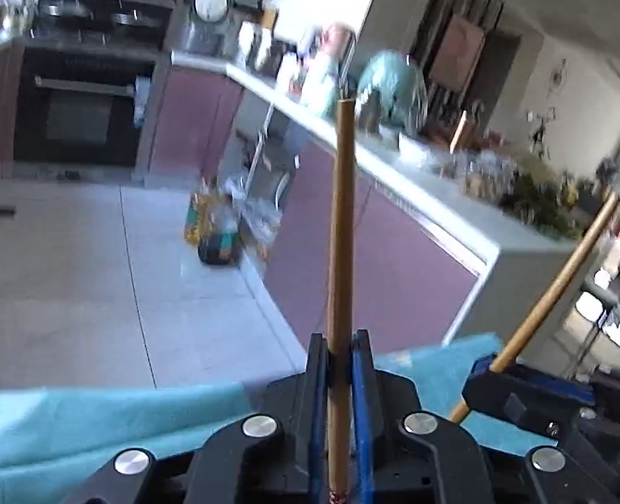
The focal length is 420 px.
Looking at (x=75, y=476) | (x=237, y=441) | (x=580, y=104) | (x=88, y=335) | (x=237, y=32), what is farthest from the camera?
(x=580, y=104)

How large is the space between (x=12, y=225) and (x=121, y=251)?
1.884 ft

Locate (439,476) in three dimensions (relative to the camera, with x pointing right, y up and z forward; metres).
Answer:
(0.022, -0.040, 0.063)

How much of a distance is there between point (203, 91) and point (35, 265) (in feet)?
4.157

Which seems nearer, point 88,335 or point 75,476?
point 75,476

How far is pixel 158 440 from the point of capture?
319 millimetres

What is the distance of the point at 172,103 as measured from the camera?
206.9 cm

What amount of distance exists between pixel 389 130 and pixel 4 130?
194.7 centimetres

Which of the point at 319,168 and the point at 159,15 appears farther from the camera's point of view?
the point at 159,15

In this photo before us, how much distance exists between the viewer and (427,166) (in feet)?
3.637

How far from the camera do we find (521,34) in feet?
11.074

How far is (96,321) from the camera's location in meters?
1.329

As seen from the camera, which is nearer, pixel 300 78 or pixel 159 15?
pixel 300 78

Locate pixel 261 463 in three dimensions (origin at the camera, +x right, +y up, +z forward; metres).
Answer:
(-0.010, -0.042, 0.074)

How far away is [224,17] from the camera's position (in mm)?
2192

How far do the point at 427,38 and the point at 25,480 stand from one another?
3722 millimetres

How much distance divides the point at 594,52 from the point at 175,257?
4.520 metres

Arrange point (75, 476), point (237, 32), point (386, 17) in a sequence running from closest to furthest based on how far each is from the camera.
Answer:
1. point (75, 476)
2. point (386, 17)
3. point (237, 32)

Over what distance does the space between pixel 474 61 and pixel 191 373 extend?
345.9 cm

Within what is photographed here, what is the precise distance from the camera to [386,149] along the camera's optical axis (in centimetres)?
121.7

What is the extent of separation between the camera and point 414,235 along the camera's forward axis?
36.22 inches

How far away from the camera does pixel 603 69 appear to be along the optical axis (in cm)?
351.2

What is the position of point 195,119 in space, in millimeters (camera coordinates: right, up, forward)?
(-649, 733, 2184)
